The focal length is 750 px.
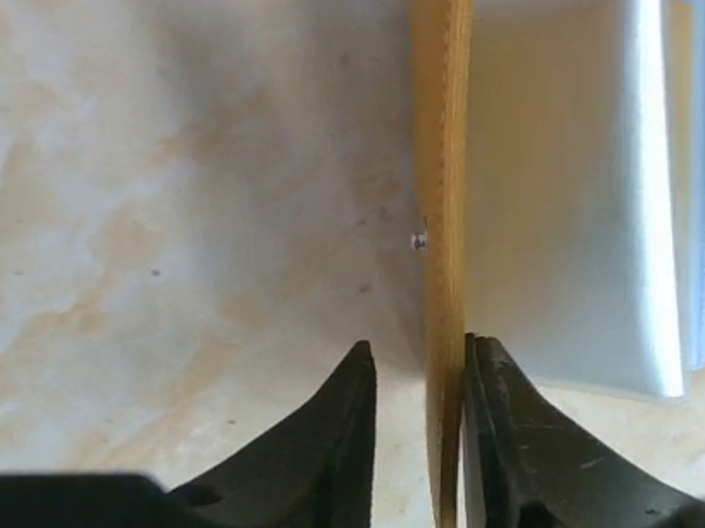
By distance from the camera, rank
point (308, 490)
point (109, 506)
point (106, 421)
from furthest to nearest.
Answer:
point (106, 421), point (308, 490), point (109, 506)

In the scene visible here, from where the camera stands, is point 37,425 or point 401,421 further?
point 401,421

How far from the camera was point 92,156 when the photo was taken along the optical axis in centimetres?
16.4

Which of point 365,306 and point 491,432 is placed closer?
point 491,432

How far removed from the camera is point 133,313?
17.3 cm

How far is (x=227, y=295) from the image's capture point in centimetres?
17.9

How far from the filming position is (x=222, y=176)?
0.572 feet

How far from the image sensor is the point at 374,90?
0.183 m

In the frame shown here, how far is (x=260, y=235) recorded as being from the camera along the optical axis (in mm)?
180

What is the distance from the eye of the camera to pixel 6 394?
16.7 cm

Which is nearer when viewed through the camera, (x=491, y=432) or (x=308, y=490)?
(x=308, y=490)

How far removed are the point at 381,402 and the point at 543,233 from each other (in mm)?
67

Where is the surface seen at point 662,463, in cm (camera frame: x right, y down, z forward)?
(10.4, 6.7, 24.0)

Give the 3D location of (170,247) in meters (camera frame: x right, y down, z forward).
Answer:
(-0.040, -0.004, 0.173)

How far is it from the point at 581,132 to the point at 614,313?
40 mm

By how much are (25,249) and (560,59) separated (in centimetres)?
11.8

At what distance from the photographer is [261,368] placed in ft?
0.608

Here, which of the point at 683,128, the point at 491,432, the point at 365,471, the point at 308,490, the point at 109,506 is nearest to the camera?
the point at 109,506

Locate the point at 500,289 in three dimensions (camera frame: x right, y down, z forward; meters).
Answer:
(0.035, 0.006, 0.173)

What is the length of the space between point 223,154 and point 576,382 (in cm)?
9.7

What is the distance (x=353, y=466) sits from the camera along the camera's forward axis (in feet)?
0.366

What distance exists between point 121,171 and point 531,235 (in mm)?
91

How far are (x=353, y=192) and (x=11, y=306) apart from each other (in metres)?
0.079
